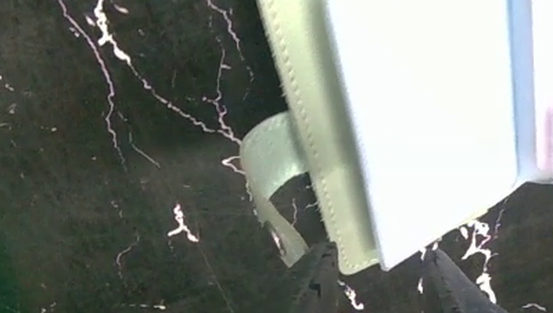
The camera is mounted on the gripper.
<question>What is the true 3D distance from pixel (433, 146) to pixel (270, 137) (inches)? Leave out the unit.</question>
<answer>2.0</answer>
<question>Find the distance between pixel (88, 231) and pixel (527, 169). Give it in inches. Leave out the unit.</question>
<answer>5.8</answer>
<question>Checking: how far is pixel (527, 169) from my camera right now (inches)? Leave out the unit.</question>
<answer>7.9</answer>
